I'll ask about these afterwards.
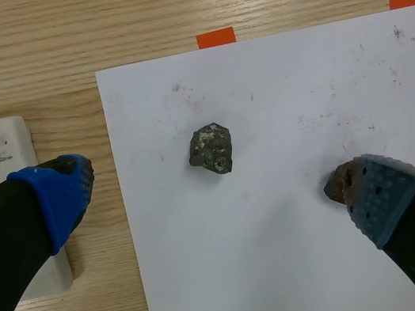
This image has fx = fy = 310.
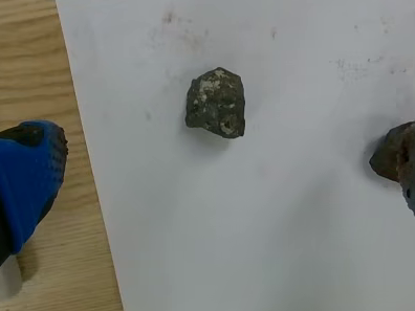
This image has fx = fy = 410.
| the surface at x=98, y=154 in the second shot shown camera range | 17 centimeters |
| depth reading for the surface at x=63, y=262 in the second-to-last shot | 17 centimeters |
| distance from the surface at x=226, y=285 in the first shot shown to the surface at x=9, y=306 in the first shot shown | 13 centimeters |
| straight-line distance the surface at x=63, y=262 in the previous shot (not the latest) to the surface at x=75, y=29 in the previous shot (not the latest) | 13 centimeters |
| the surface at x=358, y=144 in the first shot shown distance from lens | 18 centimeters |
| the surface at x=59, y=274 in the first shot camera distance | 16 centimeters |
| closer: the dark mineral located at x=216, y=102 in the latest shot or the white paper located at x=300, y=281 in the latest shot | The dark mineral |
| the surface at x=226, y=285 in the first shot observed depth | 18 centimeters |
